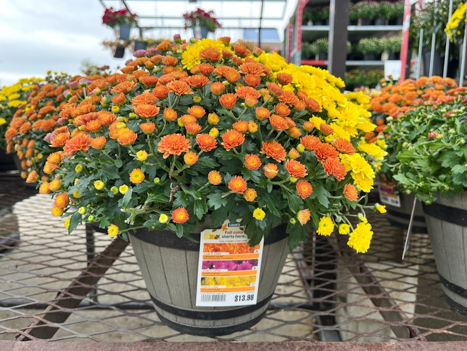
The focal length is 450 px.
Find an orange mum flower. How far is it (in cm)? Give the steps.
Position in the image: (173, 145)
Endpoints: (157, 147), (189, 142)
Apparent size = sqrt((189 - 157)**2 + (147 - 142)**2) = 32 px
Physical size ~ 5.0 cm
Depth = focal length * physical size / apparent size = 450 * 5.0 / 32 = 70.3 cm
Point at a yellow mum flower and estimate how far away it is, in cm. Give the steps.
Position in the image: (361, 237)
Endpoints: (355, 250), (366, 223)
Apparent size = sqrt((366 - 355)**2 + (250 - 223)**2) = 29 px
Physical size ~ 5.4 cm
Depth = focal length * physical size / apparent size = 450 * 5.4 / 29 = 83.8 cm
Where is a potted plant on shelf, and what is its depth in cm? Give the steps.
Position in the image: (215, 165)
Endpoints: (31, 180), (381, 151)
Apparent size = sqrt((381 - 31)**2 + (180 - 151)**2) = 351 px
Physical size ~ 62.8 cm
Depth = focal length * physical size / apparent size = 450 * 62.8 / 351 = 80.5 cm
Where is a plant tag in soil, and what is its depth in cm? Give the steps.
Position in the image: (227, 267)
Endpoints: (226, 306), (230, 222)
Apparent size = sqrt((230 - 226)**2 + (306 - 222)**2) = 84 px
Physical size ~ 15.5 cm
Depth = focal length * physical size / apparent size = 450 * 15.5 / 84 = 83.0 cm
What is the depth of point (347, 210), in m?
0.851
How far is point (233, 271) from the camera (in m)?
0.843
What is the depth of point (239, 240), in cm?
82.4
